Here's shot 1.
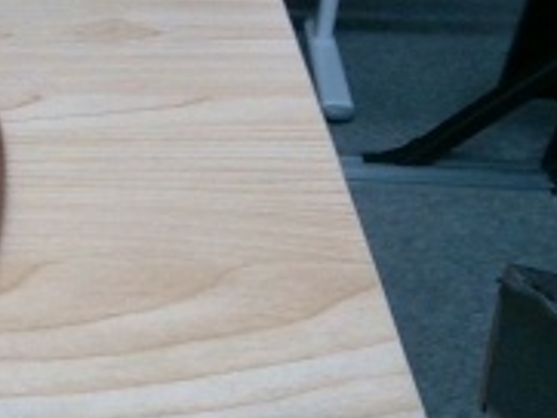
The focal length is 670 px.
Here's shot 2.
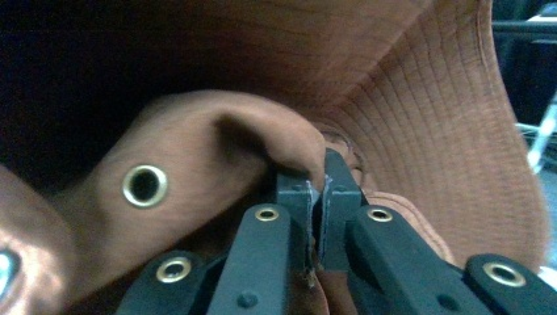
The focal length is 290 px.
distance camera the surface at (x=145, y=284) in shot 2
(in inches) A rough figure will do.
2
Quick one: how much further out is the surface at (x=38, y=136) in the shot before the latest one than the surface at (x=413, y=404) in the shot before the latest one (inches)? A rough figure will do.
3
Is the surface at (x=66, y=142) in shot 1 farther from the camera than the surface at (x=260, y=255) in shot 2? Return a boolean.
true
